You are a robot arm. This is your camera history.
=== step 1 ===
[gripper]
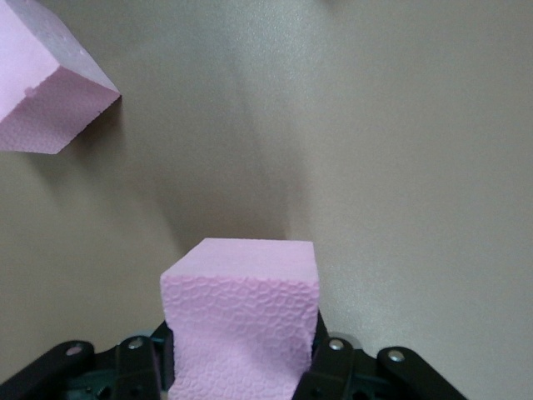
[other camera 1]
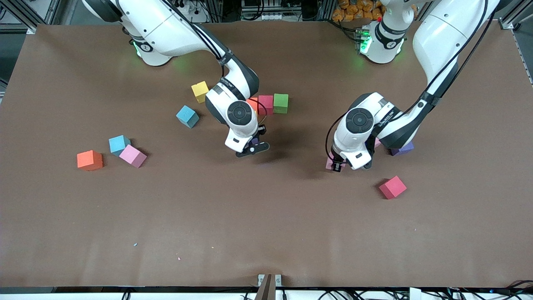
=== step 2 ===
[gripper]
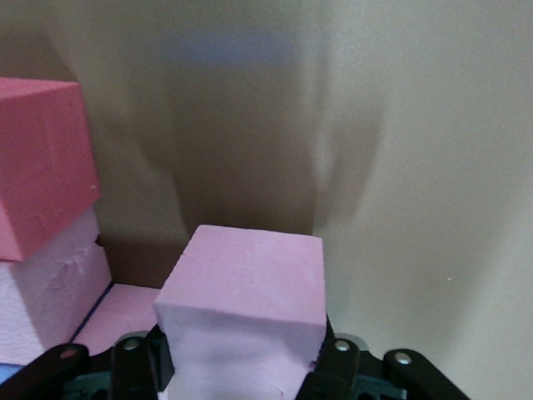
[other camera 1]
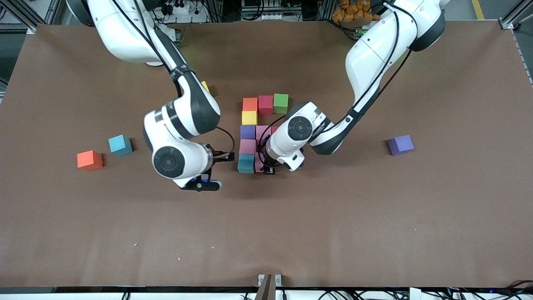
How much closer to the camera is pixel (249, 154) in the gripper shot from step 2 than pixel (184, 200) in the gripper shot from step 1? 5.1 cm
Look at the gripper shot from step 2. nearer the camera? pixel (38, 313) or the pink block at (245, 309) The pink block at (245, 309)
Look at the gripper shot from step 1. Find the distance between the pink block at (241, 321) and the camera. ~11.7 cm
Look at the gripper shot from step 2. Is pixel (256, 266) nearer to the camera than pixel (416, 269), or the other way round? Pixel (256, 266)
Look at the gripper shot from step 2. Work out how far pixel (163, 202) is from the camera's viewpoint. ~17.5 cm
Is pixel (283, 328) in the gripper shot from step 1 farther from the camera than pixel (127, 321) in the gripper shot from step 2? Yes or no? No
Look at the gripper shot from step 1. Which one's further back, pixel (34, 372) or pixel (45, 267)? Pixel (45, 267)
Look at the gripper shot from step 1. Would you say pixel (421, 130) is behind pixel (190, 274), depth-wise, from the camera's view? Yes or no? Yes
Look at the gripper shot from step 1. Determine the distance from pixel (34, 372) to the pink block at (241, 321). ~6.5 cm
